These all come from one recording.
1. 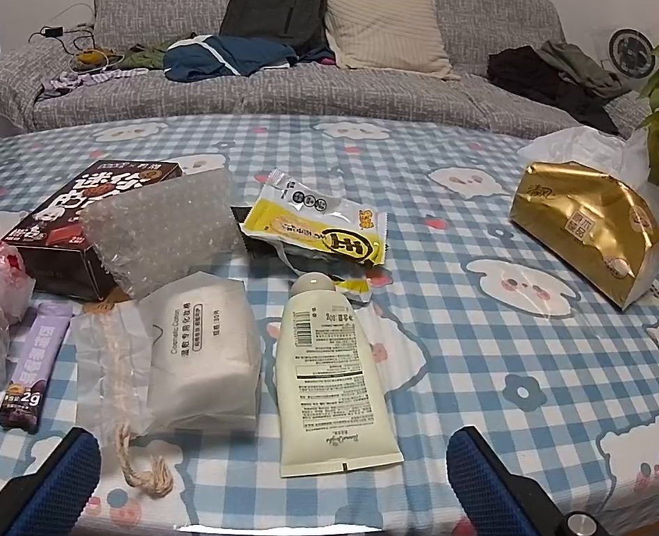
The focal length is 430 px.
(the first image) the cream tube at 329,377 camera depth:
9.0 inches.
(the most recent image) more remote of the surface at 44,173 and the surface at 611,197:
The surface at 44,173.
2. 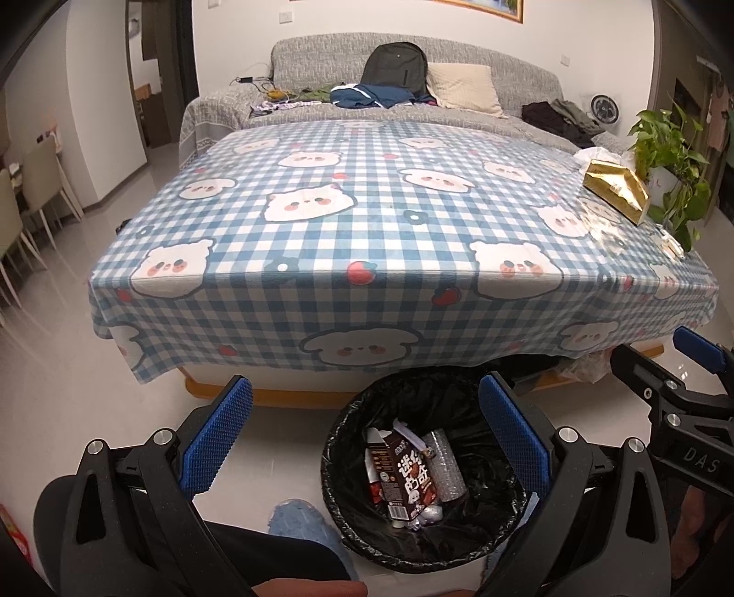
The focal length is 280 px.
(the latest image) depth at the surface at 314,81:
48.9 inches.
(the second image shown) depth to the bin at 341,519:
9.9 inches.
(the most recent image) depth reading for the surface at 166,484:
1.8 inches.
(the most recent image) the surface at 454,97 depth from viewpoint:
46.2 inches.
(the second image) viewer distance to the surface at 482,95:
46.0 inches.
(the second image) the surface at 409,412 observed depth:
17.4 inches.
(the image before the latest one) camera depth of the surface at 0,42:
55.1 inches.
